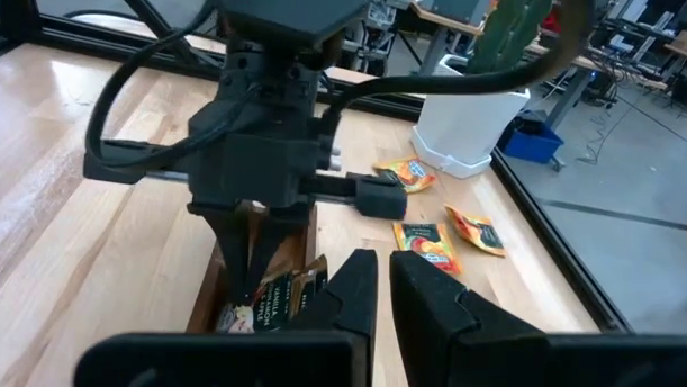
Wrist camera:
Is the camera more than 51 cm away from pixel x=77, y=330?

No.

